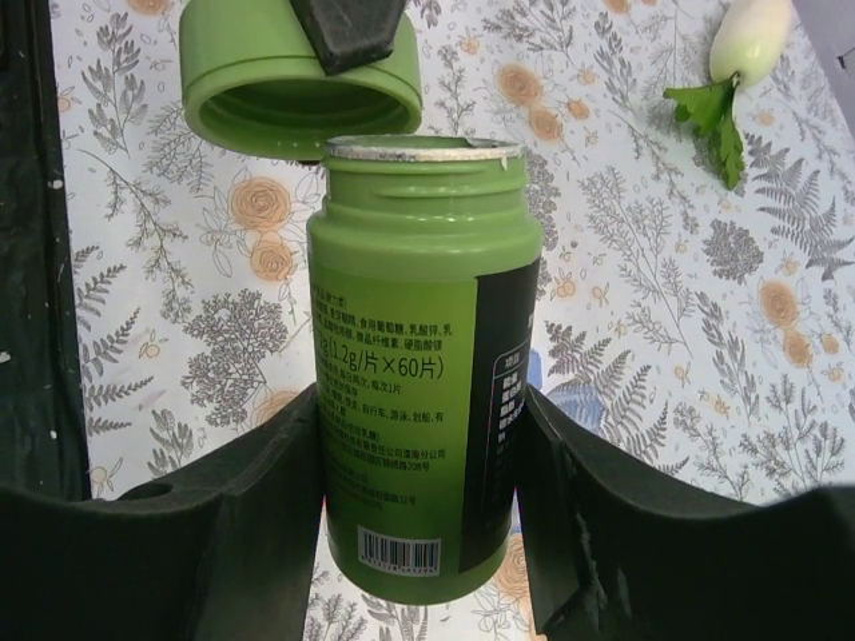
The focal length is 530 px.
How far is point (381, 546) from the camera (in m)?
0.117
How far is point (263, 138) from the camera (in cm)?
12.9
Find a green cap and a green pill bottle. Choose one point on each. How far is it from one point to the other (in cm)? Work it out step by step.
Green cap: pixel (259, 94), depth ≈ 12.5 cm
Green pill bottle: pixel (425, 239), depth ≈ 9.0 cm
Gap in the image plane ≈ 5.7 cm
Depth gap = 12.5 - 9.0 = 3.5 cm
Total distance = √(gap in the image plane² + depth gap²) = √(5.7² + 3.5²) = 6.7 cm
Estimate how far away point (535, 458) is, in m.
0.115
